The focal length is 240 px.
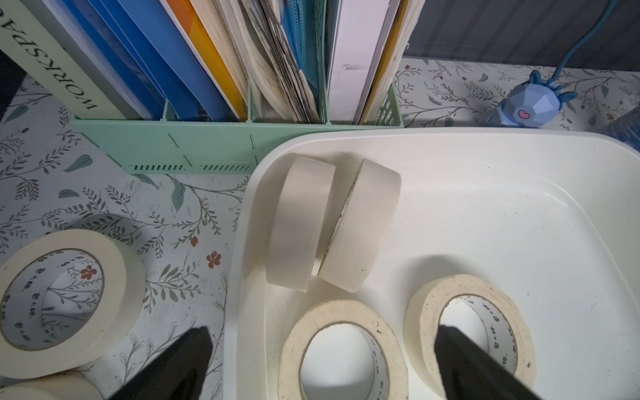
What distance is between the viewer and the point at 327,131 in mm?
248

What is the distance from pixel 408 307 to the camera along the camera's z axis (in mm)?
264

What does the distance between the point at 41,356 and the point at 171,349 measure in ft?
0.753

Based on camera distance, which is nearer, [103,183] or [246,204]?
[246,204]

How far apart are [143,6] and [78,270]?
0.252 metres

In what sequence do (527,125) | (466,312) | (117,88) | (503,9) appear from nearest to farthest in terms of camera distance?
1. (117,88)
2. (466,312)
3. (527,125)
4. (503,9)

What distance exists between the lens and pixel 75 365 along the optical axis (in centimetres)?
20.4

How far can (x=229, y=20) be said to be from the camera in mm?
203

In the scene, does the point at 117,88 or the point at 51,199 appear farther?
the point at 51,199

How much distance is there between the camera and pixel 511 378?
0.066 meters

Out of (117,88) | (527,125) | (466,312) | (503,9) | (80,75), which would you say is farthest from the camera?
(503,9)

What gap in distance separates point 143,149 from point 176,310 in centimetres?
16.3

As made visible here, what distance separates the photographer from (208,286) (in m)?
0.260

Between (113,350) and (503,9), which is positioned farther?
(503,9)

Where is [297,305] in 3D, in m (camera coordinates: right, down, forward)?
(-0.025, 0.107, 0.260)

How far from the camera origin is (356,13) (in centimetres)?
20.0

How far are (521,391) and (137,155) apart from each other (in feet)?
1.116

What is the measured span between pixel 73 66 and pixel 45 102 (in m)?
0.232

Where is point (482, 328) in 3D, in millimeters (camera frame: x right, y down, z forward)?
(183, 136, 269)

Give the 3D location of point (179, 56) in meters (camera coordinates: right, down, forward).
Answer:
(-0.122, -0.117, 0.210)

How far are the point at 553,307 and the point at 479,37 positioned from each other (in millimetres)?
430

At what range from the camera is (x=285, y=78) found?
0.229 meters

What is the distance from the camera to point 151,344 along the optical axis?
23.6 cm
